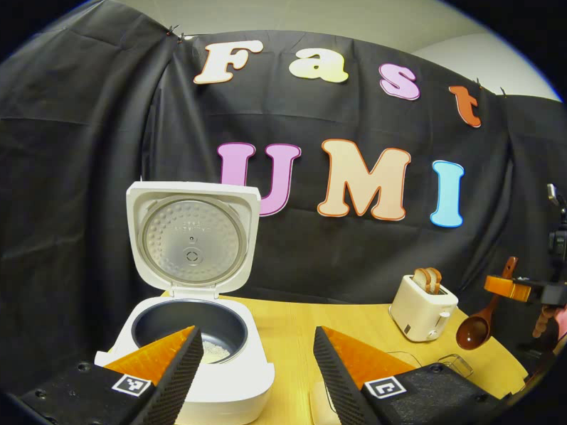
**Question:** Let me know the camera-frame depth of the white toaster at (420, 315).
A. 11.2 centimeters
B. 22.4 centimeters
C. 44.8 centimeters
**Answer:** C

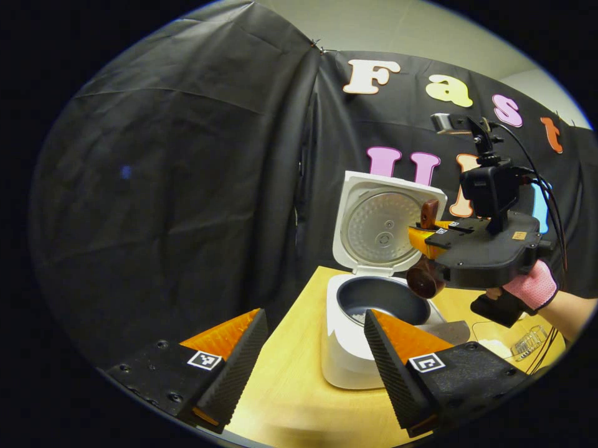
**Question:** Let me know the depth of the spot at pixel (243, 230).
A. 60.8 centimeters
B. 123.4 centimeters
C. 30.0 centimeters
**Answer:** A

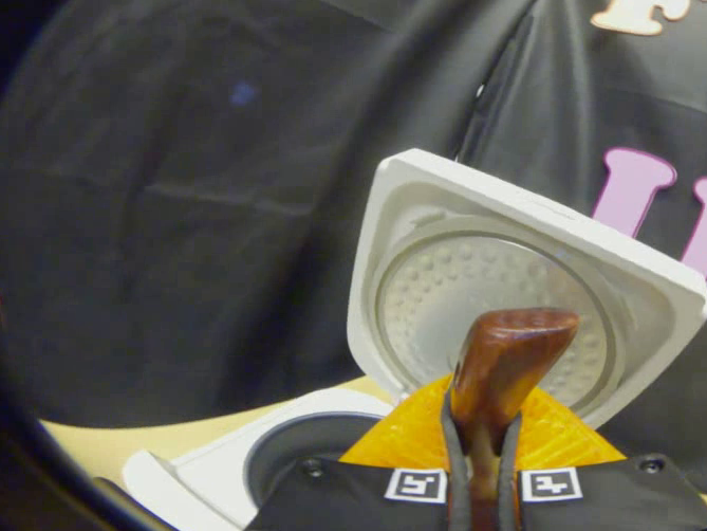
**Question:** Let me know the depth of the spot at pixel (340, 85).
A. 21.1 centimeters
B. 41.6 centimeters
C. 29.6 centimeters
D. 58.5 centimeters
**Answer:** D

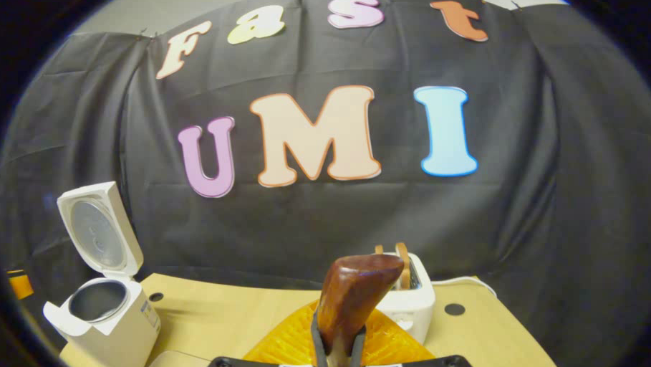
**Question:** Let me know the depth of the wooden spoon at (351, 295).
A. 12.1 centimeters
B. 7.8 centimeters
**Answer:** B

